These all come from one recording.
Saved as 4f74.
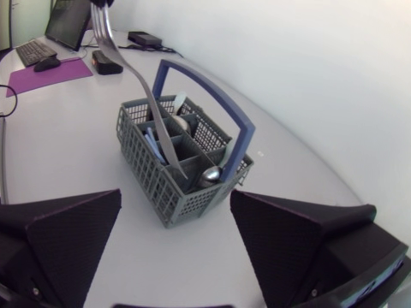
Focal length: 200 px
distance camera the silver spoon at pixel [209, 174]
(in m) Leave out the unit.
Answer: 0.27
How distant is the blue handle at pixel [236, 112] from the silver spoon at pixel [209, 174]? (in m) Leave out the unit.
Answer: 0.10
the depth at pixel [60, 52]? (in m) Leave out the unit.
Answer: 0.68
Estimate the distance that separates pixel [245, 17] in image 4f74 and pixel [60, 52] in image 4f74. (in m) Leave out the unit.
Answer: 0.91
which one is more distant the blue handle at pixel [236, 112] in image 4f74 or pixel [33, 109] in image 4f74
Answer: pixel [33, 109] in image 4f74
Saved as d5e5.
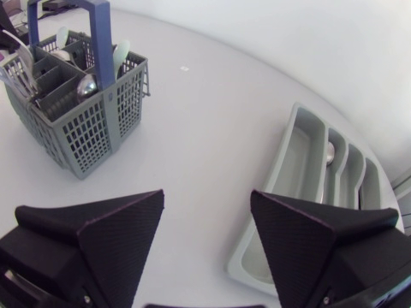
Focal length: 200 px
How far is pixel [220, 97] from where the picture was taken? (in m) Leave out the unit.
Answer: 0.41
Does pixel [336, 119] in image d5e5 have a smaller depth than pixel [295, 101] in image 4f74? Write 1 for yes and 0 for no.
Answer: 1
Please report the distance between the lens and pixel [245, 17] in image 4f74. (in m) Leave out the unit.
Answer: 0.69
